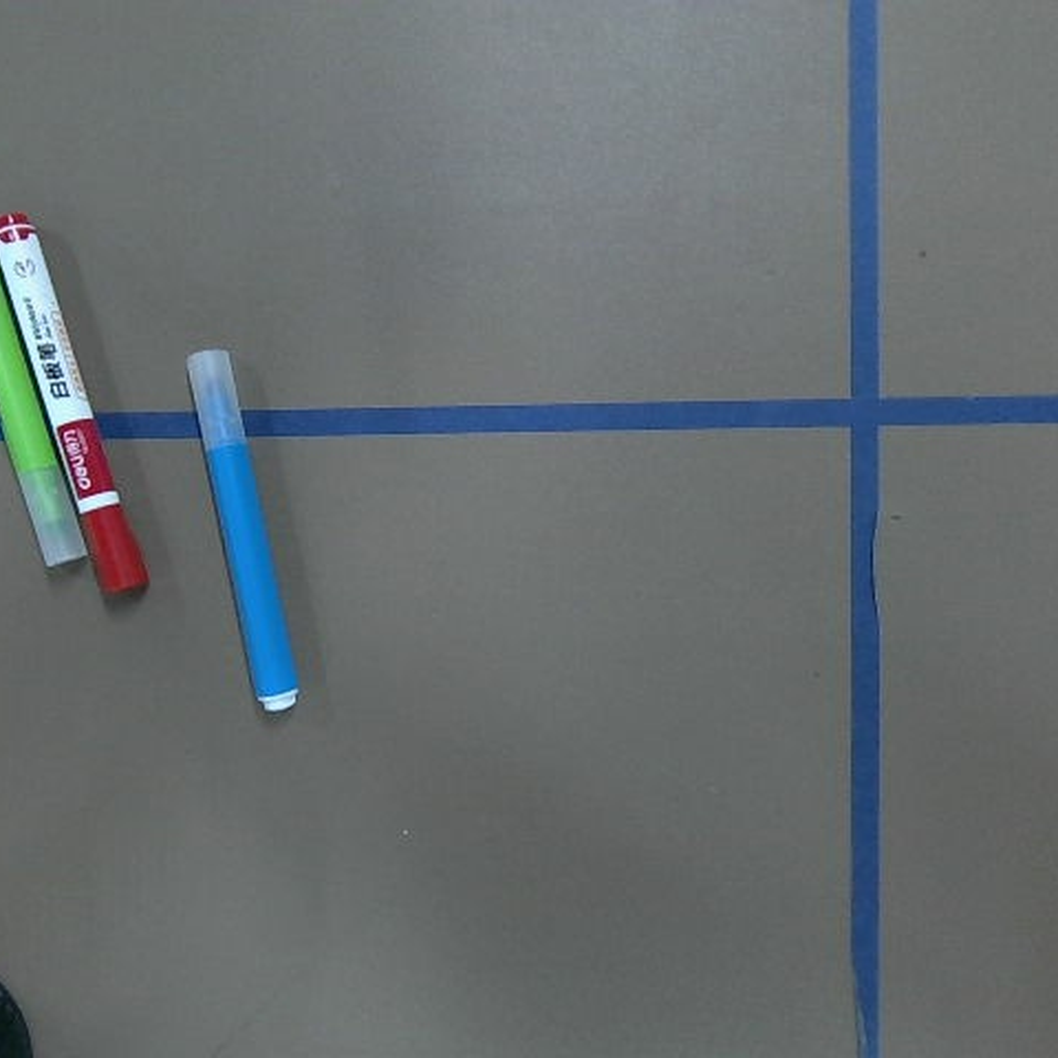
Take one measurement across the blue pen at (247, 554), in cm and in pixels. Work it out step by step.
Physical size ≈ 13.4 cm
Endpoints: (206, 350), (280, 711)
Apparent size = sqrt((280 - 206)^2 + (711 - 350)^2) = 369 px
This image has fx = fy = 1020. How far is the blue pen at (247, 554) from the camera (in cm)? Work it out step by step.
Distance = focal length * physical size / apparent size = 1020 * 13.4 / 369 = 37.0 cm
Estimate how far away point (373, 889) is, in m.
0.380
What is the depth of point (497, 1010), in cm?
37.8
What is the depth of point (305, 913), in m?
0.381
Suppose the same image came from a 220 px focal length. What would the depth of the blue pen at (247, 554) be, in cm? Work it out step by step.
Distance = focal length * physical size / apparent size = 220 * 13.4 / 369 = 8.0 cm
